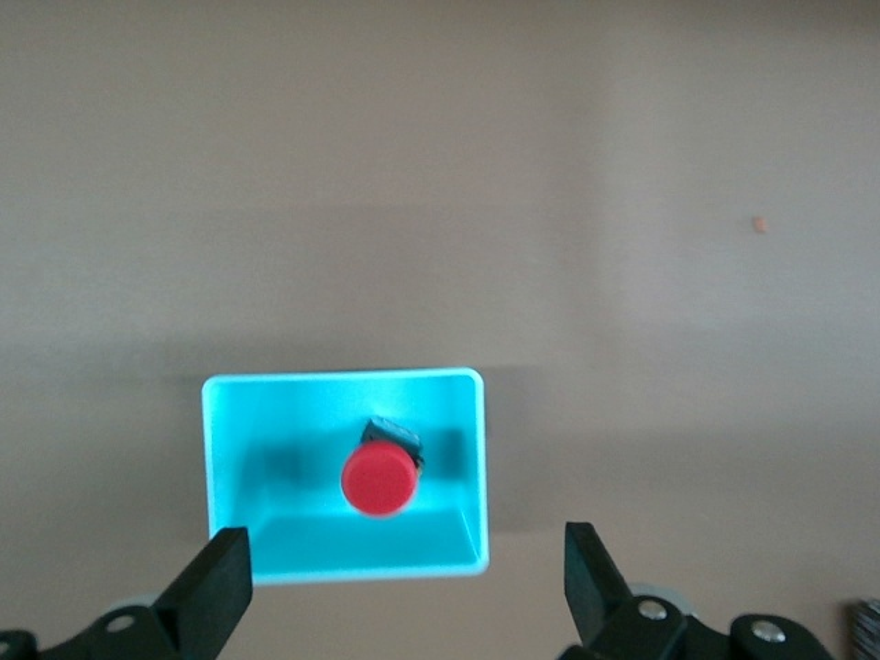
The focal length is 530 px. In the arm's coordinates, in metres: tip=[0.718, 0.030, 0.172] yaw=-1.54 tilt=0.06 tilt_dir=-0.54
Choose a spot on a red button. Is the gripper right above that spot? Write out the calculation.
Red button: at (380, 475)
Where the gripper would land: (419, 422)
Gap right in the image ≈ -0.017 m
Gap up in the image ≈ -0.007 m
Image right, in the arm's axes = (cos(yaw), sin(yaw)) = (cos(-1.54), sin(-1.54)) = (0.031, -1.000)
Image up, in the arm's axes = (-sin(yaw), cos(yaw)) = (1.000, 0.031)
Move = gap right * image right + gap up * image up = -0.017 * (0.031, -1.000) + (-0.007) * (1.000, 0.031) = (-0.008, 0.017) m
Target = tip + move = (0.718, 0.030) + (-0.008, 0.017) = (0.710, 0.047) m
Distance to move = sqrt((-0.008)^2 + 0.017^2) = 0.019 m
Lined up (within 0.02 m)? 0.019 < 0.02, so yes
